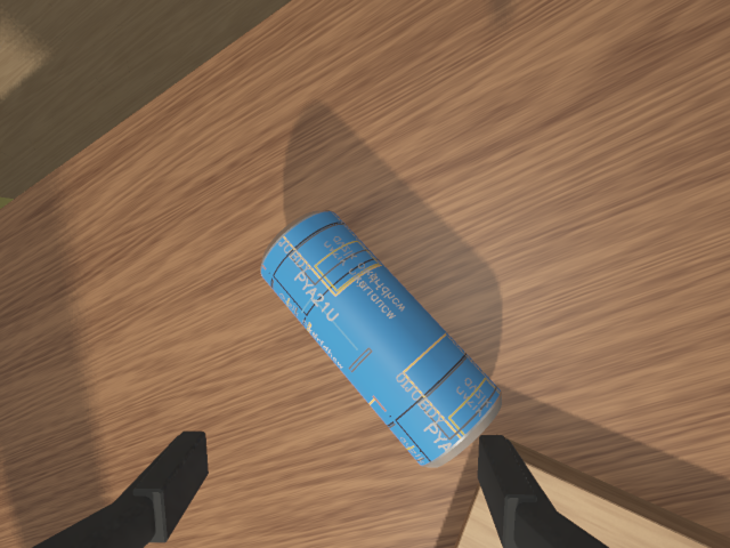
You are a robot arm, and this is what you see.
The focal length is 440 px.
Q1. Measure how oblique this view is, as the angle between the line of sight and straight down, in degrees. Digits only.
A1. 20

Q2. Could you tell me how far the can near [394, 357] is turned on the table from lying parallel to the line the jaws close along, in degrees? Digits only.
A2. 46

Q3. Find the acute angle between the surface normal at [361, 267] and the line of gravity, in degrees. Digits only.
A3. 55

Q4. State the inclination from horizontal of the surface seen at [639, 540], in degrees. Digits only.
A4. 0

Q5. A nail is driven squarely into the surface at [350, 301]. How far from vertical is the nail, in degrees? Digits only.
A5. 20

